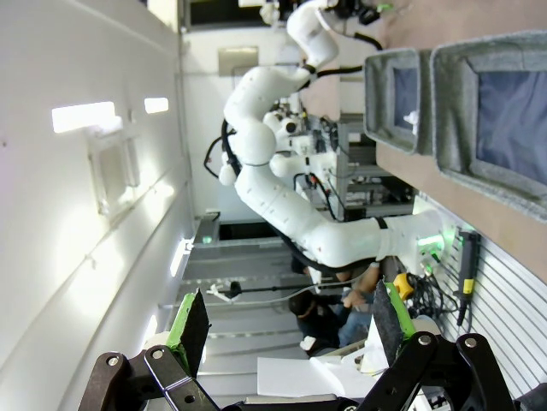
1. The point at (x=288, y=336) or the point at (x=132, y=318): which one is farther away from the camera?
The point at (x=288, y=336)
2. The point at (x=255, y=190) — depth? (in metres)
0.80 metres
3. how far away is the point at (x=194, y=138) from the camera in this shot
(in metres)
5.69 metres
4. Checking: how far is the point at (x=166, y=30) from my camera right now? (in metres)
4.43 metres
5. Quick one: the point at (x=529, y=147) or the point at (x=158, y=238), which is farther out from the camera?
The point at (x=158, y=238)
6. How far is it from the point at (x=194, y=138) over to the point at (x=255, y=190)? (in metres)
5.29 metres
